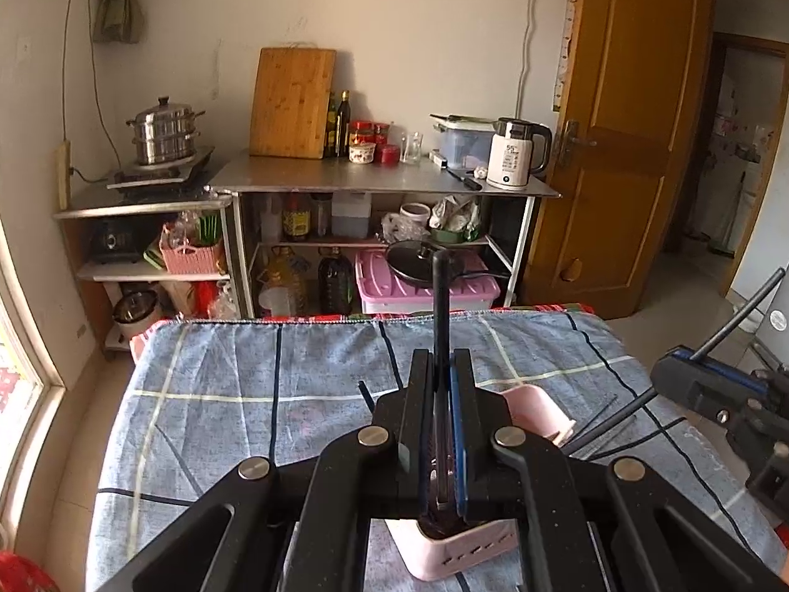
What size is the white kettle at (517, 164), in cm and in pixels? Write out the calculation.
Physical size ≈ 24.0 cm
Edges: (514, 189), (525, 120)
Size in pixels = √((525 - 514)² + (189 - 120)²) = 70 px
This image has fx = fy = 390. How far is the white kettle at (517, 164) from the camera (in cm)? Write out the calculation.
Depth = focal length × physical size / size in pixels = 390 × 24.0 / 70 = 133.7 cm
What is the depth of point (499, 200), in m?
1.673
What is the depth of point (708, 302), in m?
2.306
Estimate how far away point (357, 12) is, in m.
1.262
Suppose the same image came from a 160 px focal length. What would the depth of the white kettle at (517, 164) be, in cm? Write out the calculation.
Depth = focal length × physical size / size in pixels = 160 × 24.0 / 70 = 54.9 cm
